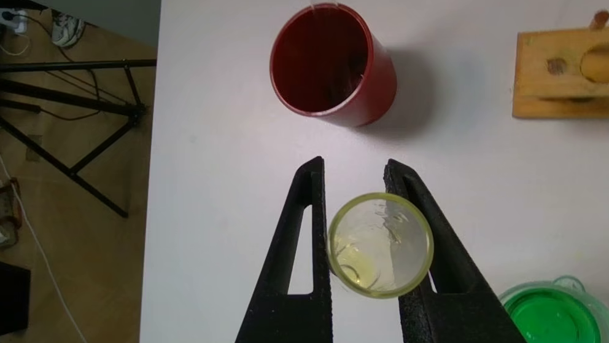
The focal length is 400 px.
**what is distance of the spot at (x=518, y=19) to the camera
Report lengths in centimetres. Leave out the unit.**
31.2

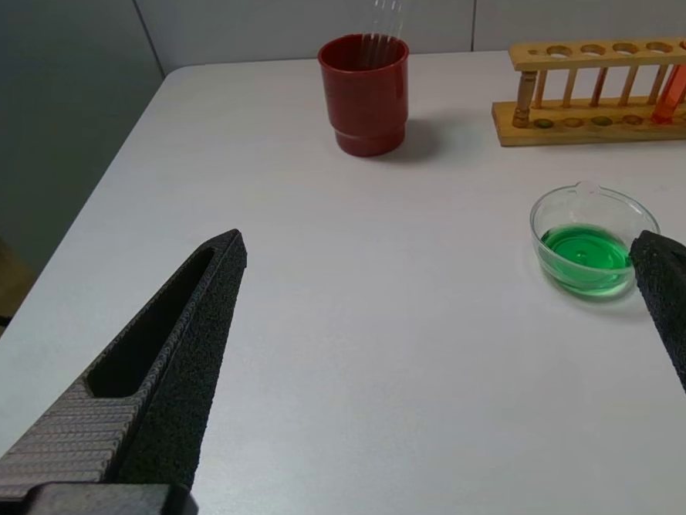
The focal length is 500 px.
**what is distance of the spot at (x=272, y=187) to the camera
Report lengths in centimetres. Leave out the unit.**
47.3

